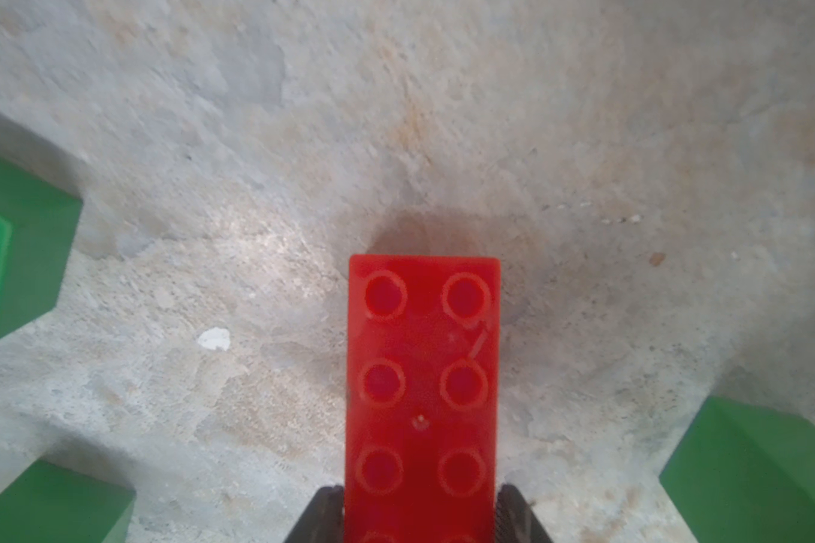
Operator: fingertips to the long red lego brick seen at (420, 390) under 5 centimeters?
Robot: yes
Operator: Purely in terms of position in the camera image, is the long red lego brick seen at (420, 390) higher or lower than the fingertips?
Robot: higher
